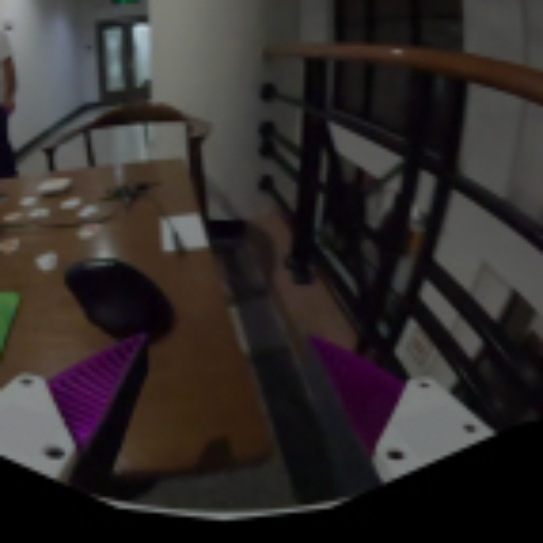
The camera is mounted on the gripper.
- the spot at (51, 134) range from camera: 388.5 cm
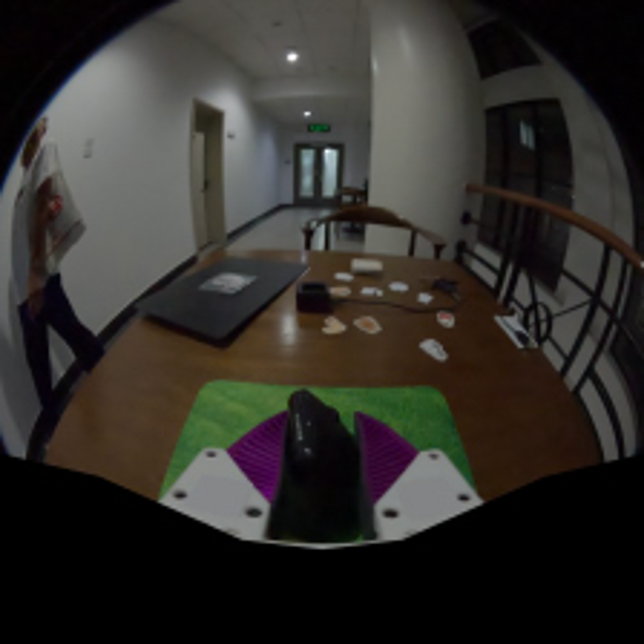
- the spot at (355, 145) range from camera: 524.1 cm
